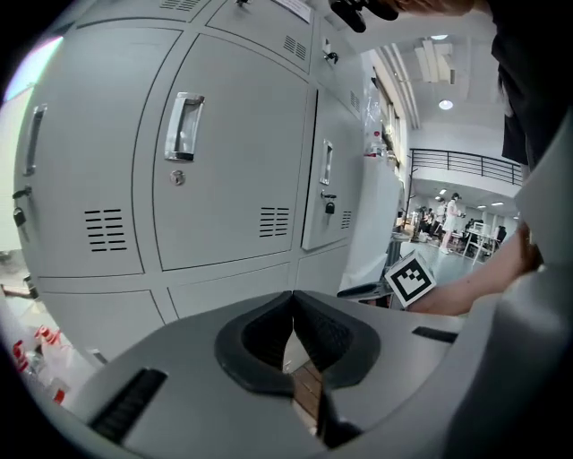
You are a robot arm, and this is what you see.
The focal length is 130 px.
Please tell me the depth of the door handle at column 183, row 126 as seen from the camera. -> The distance from the camera to the door handle at column 183, row 126 is 14 cm.
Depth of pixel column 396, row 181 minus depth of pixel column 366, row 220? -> Depth-wise, pixel column 396, row 181 exceeds pixel column 366, row 220 by 13 cm.
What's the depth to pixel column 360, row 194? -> The z-distance from the camera to pixel column 360, row 194 is 50 cm.
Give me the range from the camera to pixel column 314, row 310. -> Along the camera's viewing axis, pixel column 314, row 310 is 8 cm out.
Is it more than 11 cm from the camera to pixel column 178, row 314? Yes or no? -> yes
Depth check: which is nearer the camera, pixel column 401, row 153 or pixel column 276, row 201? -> Between pixel column 401, row 153 and pixel column 276, row 201, the one that comes first in depth is pixel column 276, row 201.
